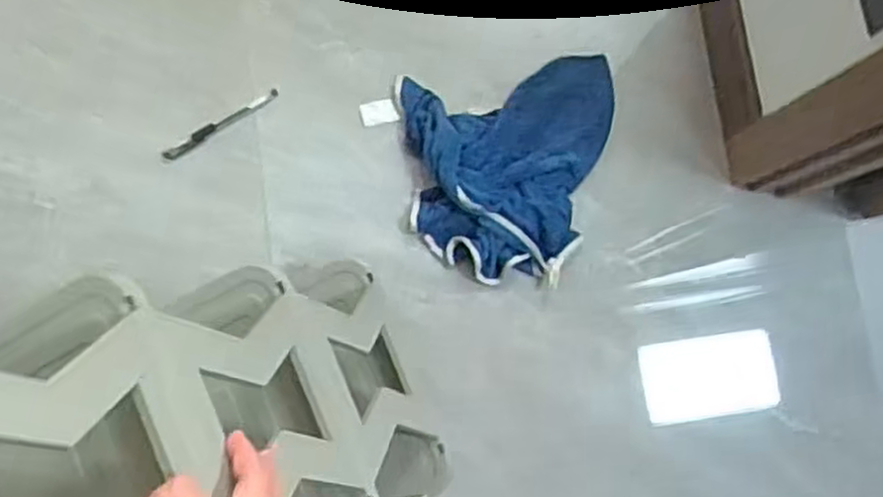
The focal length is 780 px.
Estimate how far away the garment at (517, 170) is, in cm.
90.5
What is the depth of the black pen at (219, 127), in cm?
88.4
